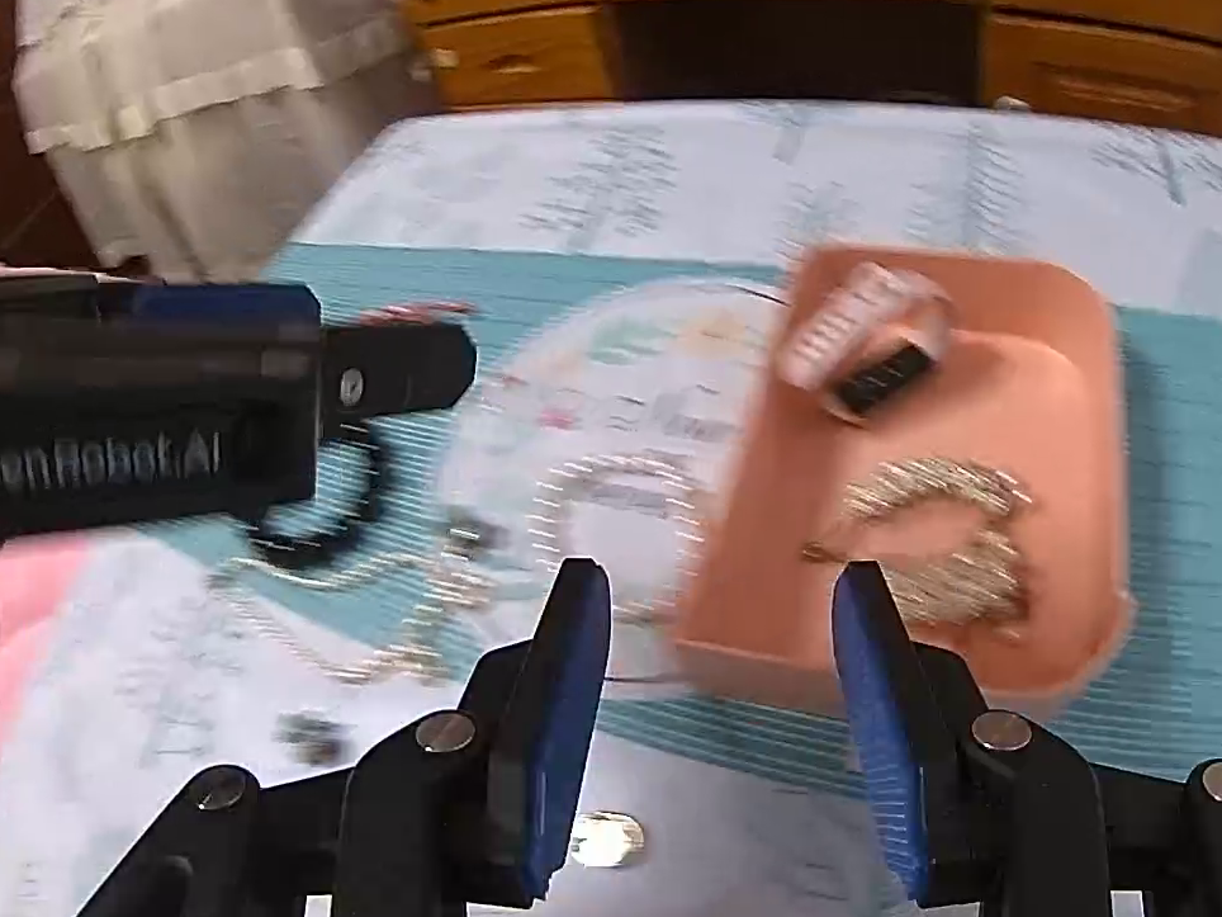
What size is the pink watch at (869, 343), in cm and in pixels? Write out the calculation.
Actual size ≈ 5.9 cm
Endpoints: (824, 395), (927, 279)
Size in the image = √((927 − 824)² + (395 − 279)²) = 155 px
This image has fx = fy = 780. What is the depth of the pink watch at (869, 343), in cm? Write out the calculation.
Depth = focal length × actual size ÷ size in the image = 780 × 5.9 ÷ 155 = 29.7 cm
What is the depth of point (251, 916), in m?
0.048
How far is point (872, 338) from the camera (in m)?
0.301
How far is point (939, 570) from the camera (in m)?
0.247
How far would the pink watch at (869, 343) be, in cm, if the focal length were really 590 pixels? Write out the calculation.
Depth = focal length × actual size ÷ size in the image = 590 × 5.9 ÷ 155 = 22.5 cm
